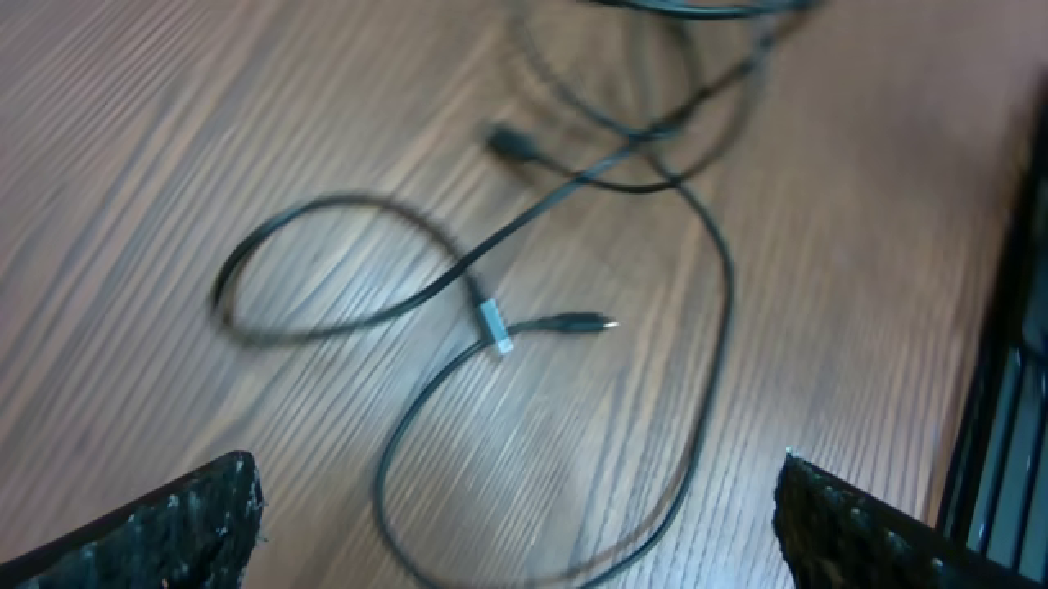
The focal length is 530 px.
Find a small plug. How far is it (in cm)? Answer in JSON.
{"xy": [511, 144], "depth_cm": 30.7}
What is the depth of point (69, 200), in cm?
25.5
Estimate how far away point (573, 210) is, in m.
0.31
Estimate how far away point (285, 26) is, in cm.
29.8
